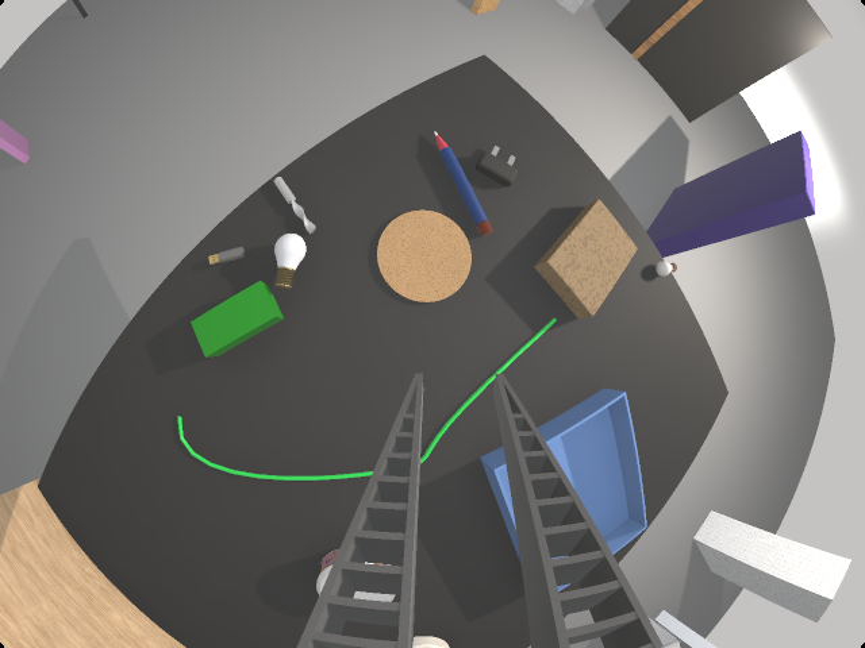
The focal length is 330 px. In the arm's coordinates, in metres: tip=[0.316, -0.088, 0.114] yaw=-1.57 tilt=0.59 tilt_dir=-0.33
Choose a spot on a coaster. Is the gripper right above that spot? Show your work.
Coaster: at (423, 255)
Going straight down, the gripper lands at: (400, 358)
Error right in the image ≈ 0.022 m
Error up in the image ≈ 0.102 m
Image right, in the arm's axes = (cos(yaw), sin(yaw)) = (cos(-1.57), sin(-1.57)) = (0.001, -1.000)
Image up, in the arm's axes = (-sin(yaw), cos(yaw)) = (1.000, 0.001)
Move = error right * image right + error up * image up = 0.022 * (0.001, -1.000) + 0.102 * (1.000, 0.001) = (0.102, -0.022) m
Target = tip + move = (0.316, -0.088) + (0.102, -0.022) = (0.418, -0.110) m
Length of the move = sqrt(0.102^2 + (-0.022)^2) = 0.104 m
Lined up (within 0.02 m)? 0.104 >= 0.02, so no
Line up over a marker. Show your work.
Marker: at (464, 188)
Going straight down, the gripper lands at: (400, 358)
Error right in the image ≈ 0.062 m
Error up in the image ≈ 0.179 m
Image right, in the arm's axes = (cos(yaw), sin(yaw)) = (cos(-1.57), sin(-1.57)) = (0.001, -1.000)
Image up, in the arm's axes = (-sin(yaw), cos(yaw)) = (1.000, 0.001)
Move = error right * image right + error up * image up = 0.062 * (0.001, -1.000) + 0.179 * (1.000, 0.001) = (0.179, -0.062) m
Target = tip + move = (0.316, -0.088) + (0.179, -0.062) = (0.495, -0.150) m
Length of the move = sqrt(0.179^2 + (-0.062)^2) = 0.189 m
Lined up before moving (within 0.02 m)? 0.189 >= 0.02, so no
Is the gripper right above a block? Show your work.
Block: at (237, 319)
Going straight down, the gripper lands at: (400, 358)
Error right in the image ≈ -0.153 m
Error up in the image ≈ 0.033 m
Image right, in the arm's axes = (cos(yaw), sin(yaw)) = (cos(-1.57), sin(-1.57)) = (0.001, -1.000)
Image up, in the arm's axes = (-sin(yaw), cos(yaw)) = (1.000, 0.001)
Move = error right * image right + error up * image up = -0.153 * (0.001, -1.000) + 0.033 * (1.000, 0.001) = (0.033, 0.153) m
Target = tip + move = (0.316, -0.088) + (0.033, 0.153) = (0.349, 0.065) m
Length of the move = sqrt(0.033^2 + 0.153^2) = 0.157 m
Lined up (within 0.02 m)? 0.157 >= 0.02, so no
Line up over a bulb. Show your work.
Bulb: at (288, 258)
Going straight down, the gripper lands at: (400, 358)
Error right in the image ≈ -0.108 m
Error up in the image ≈ 0.090 m
Image right, in the arm's axes = (cos(yaw), sin(yaw)) = (cos(-1.57), sin(-1.57)) = (0.001, -1.000)
Image up, in the arm's axes = (-sin(yaw), cos(yaw)) = (1.000, 0.001)
Move = error right * image right + error up * image up = -0.108 * (0.001, -1.000) + 0.090 * (1.000, 0.001) = (0.090, 0.108) m
Target = tip + move = (0.316, -0.088) + (0.090, 0.108) = (0.406, 0.020) m
Length of the move = sqrt(0.090^2 + 0.108^2) = 0.141 m
Lined up before moving (within 0.02 m)? 0.141 >= 0.02, so no
